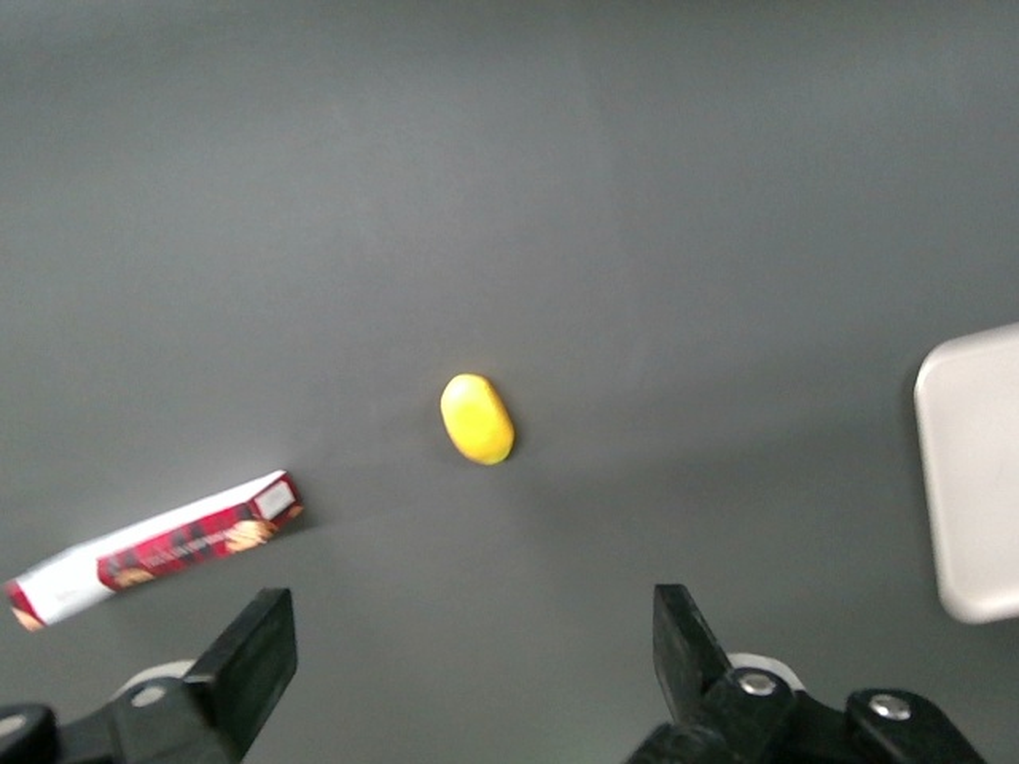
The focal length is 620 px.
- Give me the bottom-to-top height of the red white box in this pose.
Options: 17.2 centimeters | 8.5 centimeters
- 8.5 centimeters
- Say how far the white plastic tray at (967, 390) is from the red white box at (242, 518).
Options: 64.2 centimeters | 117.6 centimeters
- 64.2 centimeters
